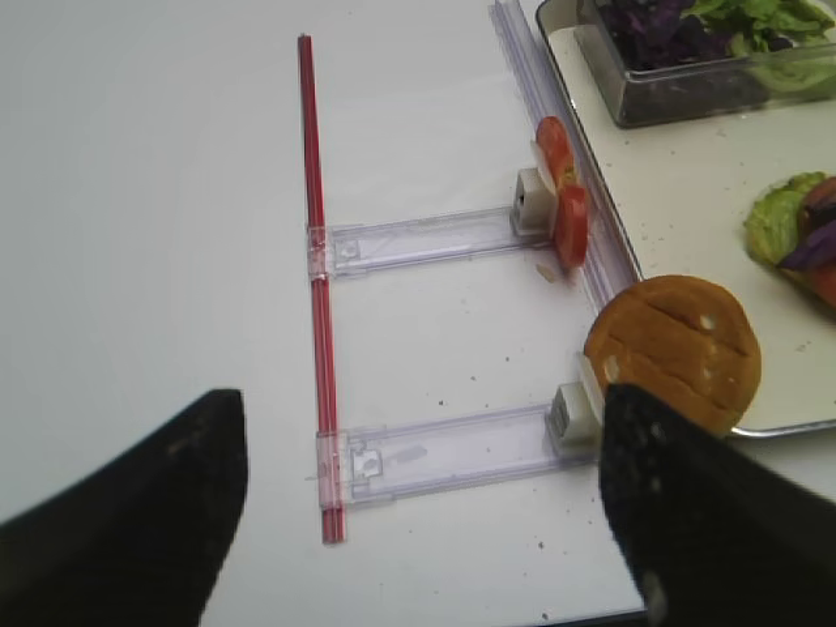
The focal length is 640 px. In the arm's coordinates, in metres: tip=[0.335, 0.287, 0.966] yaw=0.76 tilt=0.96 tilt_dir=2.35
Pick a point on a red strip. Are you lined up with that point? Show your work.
Red strip: at (320, 294)
Going straight down, the gripper lands at: (430, 596)
Error right in the picture ≈ -0.064 m
Error up in the picture ≈ 0.168 m
Picture right, in the arm's axes = (cos(yaw), sin(yaw)) = (cos(0.76), sin(0.76)) = (0.725, 0.689)
Picture up, in the arm's axes = (-sin(yaw), cos(yaw)) = (-0.689, 0.725)
Move = error right * picture right + error up * picture up = -0.064 * (0.725, 0.689) + 0.168 * (-0.689, 0.725) = (-0.162, 0.078) m
Target = tip + move = (0.335, 0.287) + (-0.162, 0.078) = (0.173, 0.365) m
Length of the move = sqrt((-0.162)^2 + 0.078^2) = 0.180 m
Lined up (within 0.02 m)? 0.180 >= 0.02, so no
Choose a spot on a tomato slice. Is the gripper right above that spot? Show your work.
Tomato slice: at (572, 212)
Going straight down, the gripper lands at: (430, 596)
Error right in the picture ≈ 0.081 m
Error up in the picture ≈ 0.180 m
Picture right, in the arm's axes = (cos(yaw), sin(yaw)) = (cos(0.76), sin(0.76)) = (0.725, 0.689)
Picture up, in the arm's axes = (-sin(yaw), cos(yaw)) = (-0.689, 0.725)
Move = error right * picture right + error up * picture up = 0.081 * (0.725, 0.689) + 0.180 * (-0.689, 0.725) = (-0.065, 0.186) m
Target = tip + move = (0.335, 0.287) + (-0.065, 0.186) = (0.270, 0.473) m
Length of the move = sqrt((-0.065)^2 + 0.186^2) = 0.197 m
Lined up (within 0.02 m)? 0.197 >= 0.02, so no
